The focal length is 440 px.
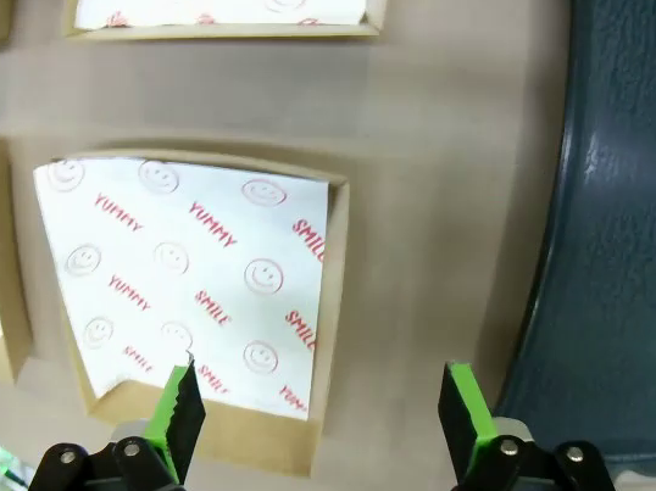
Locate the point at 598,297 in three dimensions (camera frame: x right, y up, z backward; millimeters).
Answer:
(121, -23, -173)

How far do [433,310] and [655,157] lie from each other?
121mm

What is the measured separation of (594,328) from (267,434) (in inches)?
6.71

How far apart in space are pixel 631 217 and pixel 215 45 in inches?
7.58

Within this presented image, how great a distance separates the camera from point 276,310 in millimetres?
204

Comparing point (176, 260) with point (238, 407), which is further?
point (238, 407)

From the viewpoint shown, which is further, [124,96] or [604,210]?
[124,96]

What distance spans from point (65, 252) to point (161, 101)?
0.268ft

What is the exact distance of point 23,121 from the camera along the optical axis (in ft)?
0.639

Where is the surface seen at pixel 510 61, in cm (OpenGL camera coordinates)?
(7.3, 7.3, -15.6)

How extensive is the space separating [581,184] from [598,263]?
0.037 metres

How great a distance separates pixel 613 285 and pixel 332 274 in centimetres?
12.9

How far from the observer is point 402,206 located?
18.1cm

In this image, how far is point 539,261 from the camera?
0.546 ft

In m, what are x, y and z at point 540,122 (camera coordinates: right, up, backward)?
(0.086, 0.050, -0.161)

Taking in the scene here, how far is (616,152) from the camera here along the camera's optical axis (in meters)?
0.153

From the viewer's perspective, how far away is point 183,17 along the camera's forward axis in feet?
0.544

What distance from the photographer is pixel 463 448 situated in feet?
0.364

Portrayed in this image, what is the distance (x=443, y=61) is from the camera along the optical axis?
0.527ft

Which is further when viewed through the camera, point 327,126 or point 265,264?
point 265,264

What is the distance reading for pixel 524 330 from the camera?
166 mm
